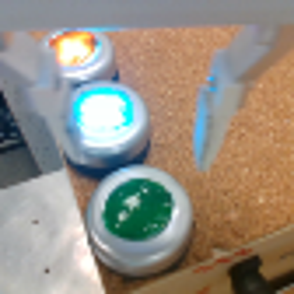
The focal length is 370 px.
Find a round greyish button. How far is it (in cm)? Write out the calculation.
Position in the image: (138, 218)
Endpoints: (140, 166), (140, 274)
Apparent size = 274 - 166 = 108 px
True size ≈ 6.8 cm
Depth = focal length · true size / apparent size = 370 · 6.8 / 108 = 23.3 cm
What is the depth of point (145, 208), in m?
0.225
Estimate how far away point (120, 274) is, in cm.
24.1
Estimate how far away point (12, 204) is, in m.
0.753
